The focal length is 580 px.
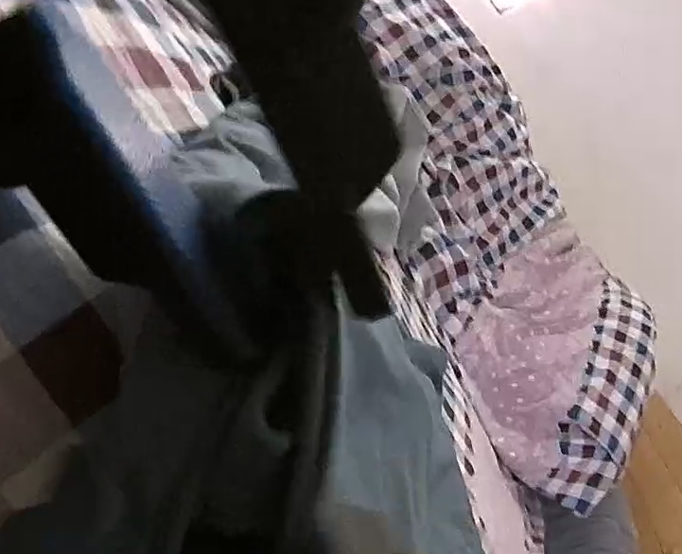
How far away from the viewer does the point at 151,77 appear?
236mm

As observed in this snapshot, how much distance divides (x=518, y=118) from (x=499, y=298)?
425 mm

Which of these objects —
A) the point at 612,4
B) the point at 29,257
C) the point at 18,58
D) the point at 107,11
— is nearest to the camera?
the point at 18,58

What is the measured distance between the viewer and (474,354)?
0.869 m

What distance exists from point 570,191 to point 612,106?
26.5cm

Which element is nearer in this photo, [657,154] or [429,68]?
[429,68]

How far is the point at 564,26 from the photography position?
136.6 cm

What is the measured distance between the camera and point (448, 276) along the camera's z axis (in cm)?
85.6

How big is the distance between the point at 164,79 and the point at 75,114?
206 millimetres

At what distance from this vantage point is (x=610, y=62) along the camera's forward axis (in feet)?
4.515

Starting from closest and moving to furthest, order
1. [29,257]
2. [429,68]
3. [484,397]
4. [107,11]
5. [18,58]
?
[18,58]
[29,257]
[107,11]
[484,397]
[429,68]

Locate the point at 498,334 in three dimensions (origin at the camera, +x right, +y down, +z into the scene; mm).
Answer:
(258, 88, 920)

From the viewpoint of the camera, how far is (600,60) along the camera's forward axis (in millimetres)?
1377

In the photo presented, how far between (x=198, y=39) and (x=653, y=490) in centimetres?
132.8

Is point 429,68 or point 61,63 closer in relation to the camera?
point 61,63

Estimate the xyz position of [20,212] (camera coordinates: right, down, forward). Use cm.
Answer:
(-7.9, -1.7, 12.8)

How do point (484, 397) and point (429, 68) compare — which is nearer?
point (484, 397)

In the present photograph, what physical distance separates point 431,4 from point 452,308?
0.597 m

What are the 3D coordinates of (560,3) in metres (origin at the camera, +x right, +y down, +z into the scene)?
(0.620, -0.712, 1.352)

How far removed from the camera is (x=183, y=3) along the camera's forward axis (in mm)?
443

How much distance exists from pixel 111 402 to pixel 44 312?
27 mm

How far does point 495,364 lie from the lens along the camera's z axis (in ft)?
2.894

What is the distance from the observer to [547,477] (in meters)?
0.826
